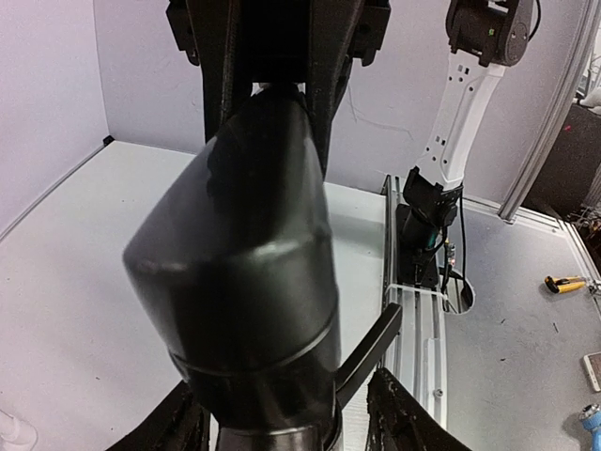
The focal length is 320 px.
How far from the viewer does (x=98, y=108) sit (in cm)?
70.2

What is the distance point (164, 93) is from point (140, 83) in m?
0.075

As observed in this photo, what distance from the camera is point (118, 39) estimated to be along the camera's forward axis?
602 mm

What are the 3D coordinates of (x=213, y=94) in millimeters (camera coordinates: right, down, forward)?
(-25, -39, 93)

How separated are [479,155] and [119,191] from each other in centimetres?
76.4

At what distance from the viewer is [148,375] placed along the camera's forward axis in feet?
1.103

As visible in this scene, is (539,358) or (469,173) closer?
(539,358)

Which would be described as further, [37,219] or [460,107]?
[37,219]

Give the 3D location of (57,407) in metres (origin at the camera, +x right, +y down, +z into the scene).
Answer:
(-0.289, 0.231, 0.273)

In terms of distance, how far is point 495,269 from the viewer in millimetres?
517

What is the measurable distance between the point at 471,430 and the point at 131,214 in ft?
2.113

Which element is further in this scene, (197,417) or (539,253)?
(539,253)

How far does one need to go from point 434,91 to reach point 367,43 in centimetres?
49.5

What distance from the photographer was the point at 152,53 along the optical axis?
0.610 meters

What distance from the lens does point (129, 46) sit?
60.8cm

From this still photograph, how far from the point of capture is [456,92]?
1.134 feet

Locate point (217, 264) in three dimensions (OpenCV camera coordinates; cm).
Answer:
(-0.7, 0.4, 2.9)

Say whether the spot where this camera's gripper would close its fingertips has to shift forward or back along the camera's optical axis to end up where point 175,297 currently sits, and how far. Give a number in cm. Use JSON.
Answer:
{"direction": "back", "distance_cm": 6.4}

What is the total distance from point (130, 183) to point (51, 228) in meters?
0.195

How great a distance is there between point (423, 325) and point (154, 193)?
1.780 ft

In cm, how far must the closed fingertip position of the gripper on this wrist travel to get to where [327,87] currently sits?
9.4

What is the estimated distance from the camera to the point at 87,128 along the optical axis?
0.687m

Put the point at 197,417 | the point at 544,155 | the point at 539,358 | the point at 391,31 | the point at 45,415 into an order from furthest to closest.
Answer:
the point at 544,155 → the point at 391,31 → the point at 539,358 → the point at 45,415 → the point at 197,417

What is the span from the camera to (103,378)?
1.048 ft

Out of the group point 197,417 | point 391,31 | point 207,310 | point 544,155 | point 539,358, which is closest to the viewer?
point 207,310

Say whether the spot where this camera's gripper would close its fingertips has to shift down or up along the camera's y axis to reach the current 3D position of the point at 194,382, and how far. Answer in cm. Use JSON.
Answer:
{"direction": "up", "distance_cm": 2.9}

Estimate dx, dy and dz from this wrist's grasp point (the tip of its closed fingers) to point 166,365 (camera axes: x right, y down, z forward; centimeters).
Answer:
(-15.7, 13.0, 25.6)
